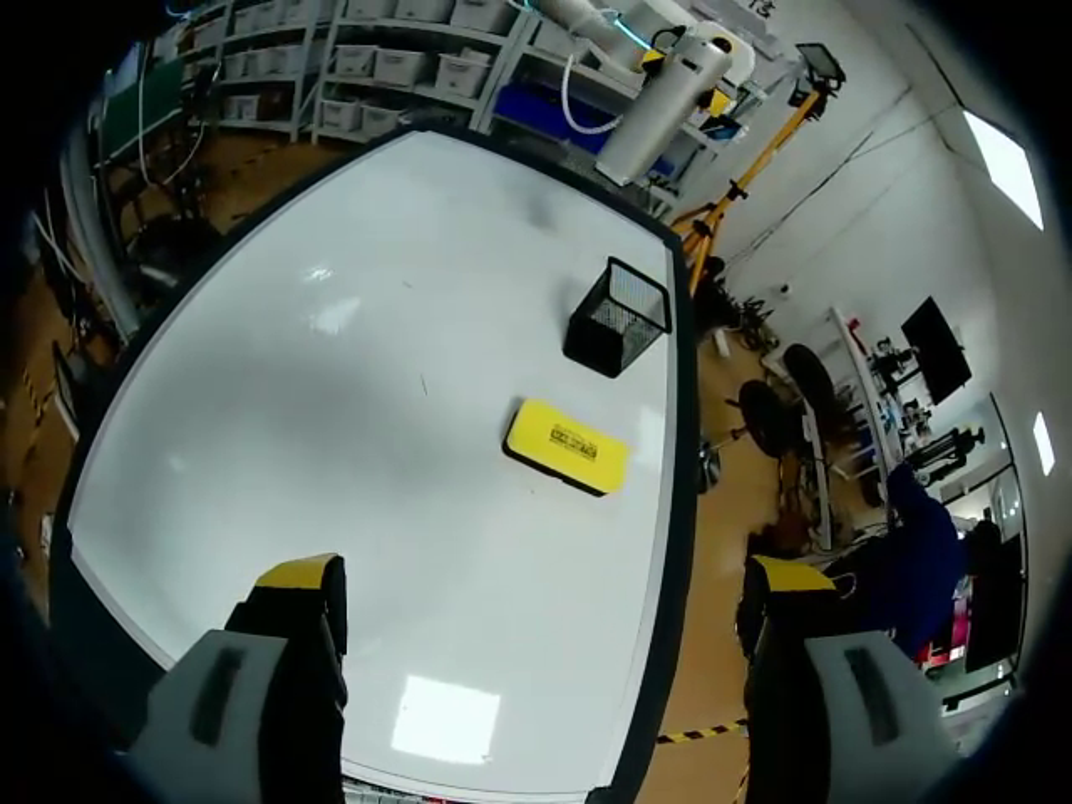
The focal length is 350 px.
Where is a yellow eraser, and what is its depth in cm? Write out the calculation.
Pixel: (548, 443)
Edges: (513, 422), (623, 479)
Size in the image = sqrt((623 - 513)^2 + (479 - 422)^2) = 124 px
Actual size ≈ 11.3 cm
Distance = focal length * actual size / size in the image = 350 * 11.3 / 124 = 31.9 cm
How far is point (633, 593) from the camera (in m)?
0.292
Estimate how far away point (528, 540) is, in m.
0.279
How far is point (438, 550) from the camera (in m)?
0.247
